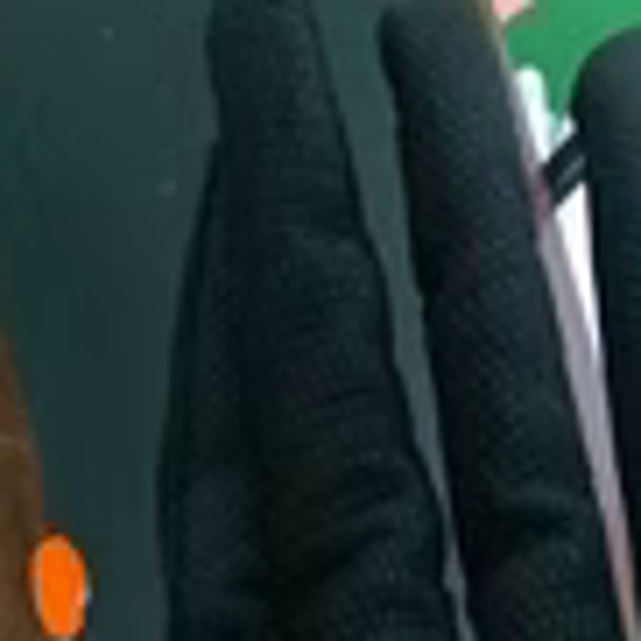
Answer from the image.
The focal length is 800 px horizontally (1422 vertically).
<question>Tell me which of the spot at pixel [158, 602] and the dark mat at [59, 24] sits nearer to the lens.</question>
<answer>the spot at pixel [158, 602]</answer>
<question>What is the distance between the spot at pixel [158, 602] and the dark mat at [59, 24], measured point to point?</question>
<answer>about 93 mm</answer>
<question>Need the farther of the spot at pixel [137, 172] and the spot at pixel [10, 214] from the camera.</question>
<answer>the spot at pixel [137, 172]</answer>
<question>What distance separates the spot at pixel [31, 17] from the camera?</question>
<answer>about 227 mm</answer>
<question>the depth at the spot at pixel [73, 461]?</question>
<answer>about 198 mm</answer>
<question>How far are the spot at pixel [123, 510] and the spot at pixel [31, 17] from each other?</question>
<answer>about 78 mm</answer>
